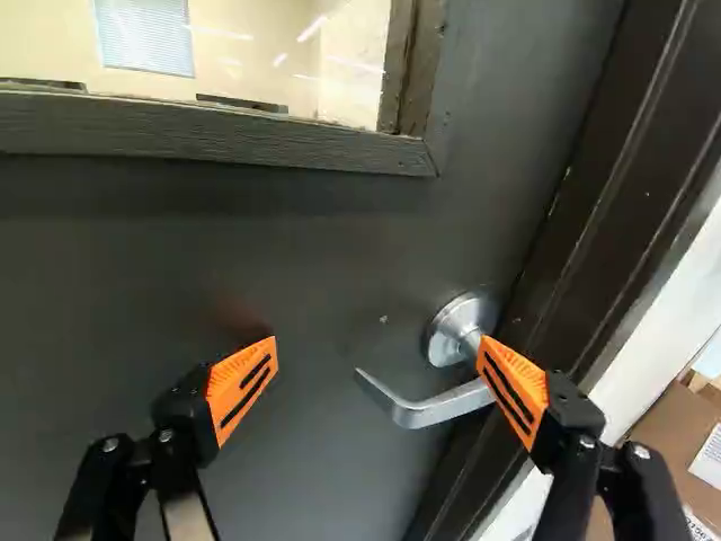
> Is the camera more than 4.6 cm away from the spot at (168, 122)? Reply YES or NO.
YES
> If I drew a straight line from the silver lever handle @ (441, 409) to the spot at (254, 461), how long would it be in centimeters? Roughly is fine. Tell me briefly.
That's roughly 17 cm.
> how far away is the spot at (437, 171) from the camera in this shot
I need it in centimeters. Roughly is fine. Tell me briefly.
About 17 cm.
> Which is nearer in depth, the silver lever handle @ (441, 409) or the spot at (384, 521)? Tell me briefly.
The silver lever handle @ (441, 409) is nearer.
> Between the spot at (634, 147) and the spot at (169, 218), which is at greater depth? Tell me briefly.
That's the spot at (634, 147).
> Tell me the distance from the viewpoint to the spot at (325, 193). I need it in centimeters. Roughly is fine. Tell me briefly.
Around 15 cm.
